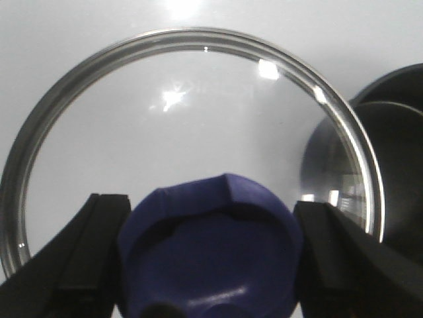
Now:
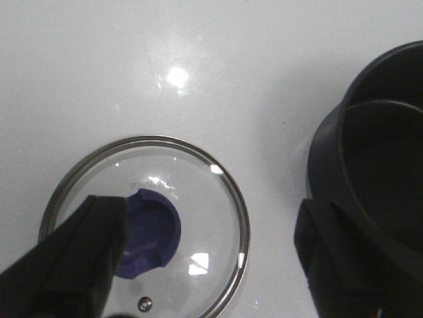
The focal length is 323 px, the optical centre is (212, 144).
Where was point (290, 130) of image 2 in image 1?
[282, 131]
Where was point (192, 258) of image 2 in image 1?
hidden
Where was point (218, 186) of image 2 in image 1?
hidden
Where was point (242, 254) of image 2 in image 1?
hidden
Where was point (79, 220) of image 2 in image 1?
on the gripper
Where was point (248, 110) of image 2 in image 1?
[242, 110]
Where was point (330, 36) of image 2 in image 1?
[330, 28]
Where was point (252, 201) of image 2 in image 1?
hidden
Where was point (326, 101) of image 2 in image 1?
hidden
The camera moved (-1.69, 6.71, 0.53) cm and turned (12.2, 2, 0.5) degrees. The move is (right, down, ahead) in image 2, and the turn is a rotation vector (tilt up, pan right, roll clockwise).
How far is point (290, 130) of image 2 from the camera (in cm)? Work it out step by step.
Match in image 1: (282, 131)
Lens distortion: small
Corrected for the turn = (282, 131) rotated by (-12.2, -2, -0.5) degrees = (271, 200)
Disparity in y = 200 − 130 = 70 px
Pixels from centre = 200 − 144 = 56 px
Depth = (focal length × move down − pixels from centre × move ahead) / disparity = (323 × 6.71 − 56 × 0.53) / 70 = (2167.33 − 29.68) / 70 = 2137.65 / 70 = 30.5 cm
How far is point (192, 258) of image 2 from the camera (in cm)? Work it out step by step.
Match in image 1: hidden, so can't triangulate
Depth ≈ 27.5 cm
